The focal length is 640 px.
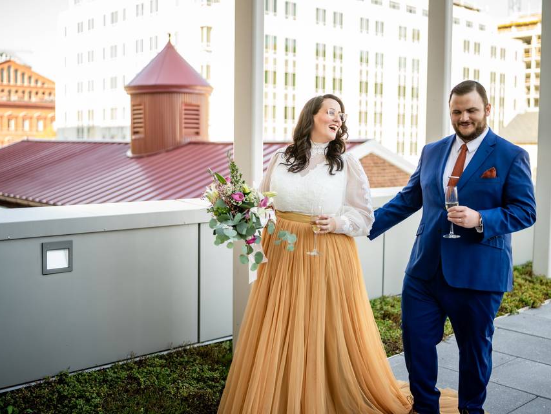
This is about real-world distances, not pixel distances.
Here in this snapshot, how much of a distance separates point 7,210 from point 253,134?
6.69 ft

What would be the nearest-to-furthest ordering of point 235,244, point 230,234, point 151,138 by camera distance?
point 230,234 < point 235,244 < point 151,138

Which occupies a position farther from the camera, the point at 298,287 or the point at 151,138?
the point at 151,138

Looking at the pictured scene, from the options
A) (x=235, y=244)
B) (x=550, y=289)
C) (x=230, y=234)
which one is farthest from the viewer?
(x=550, y=289)

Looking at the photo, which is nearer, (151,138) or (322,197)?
(322,197)

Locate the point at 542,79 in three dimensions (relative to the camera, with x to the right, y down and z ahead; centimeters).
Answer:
(368, -176, 877)

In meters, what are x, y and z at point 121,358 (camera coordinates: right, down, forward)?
(-1.23, 1.20, 5.05)

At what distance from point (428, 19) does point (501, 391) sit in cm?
440

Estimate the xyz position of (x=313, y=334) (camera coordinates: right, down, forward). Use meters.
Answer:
(0.22, 0.75, 3.75)

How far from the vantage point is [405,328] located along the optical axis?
3.80 meters

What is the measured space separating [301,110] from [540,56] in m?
5.92

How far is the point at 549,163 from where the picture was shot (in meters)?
8.70

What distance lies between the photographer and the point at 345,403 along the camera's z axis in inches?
149

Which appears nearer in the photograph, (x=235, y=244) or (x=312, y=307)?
(x=312, y=307)

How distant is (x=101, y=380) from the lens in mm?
4701

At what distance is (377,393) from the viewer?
391cm

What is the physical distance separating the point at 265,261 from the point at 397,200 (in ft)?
3.19

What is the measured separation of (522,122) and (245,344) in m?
59.0

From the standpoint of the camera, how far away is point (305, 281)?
3808 mm

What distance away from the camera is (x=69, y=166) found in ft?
128

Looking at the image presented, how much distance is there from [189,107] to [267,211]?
34870 mm

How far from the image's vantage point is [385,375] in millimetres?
4001

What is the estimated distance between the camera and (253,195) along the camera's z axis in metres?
3.51
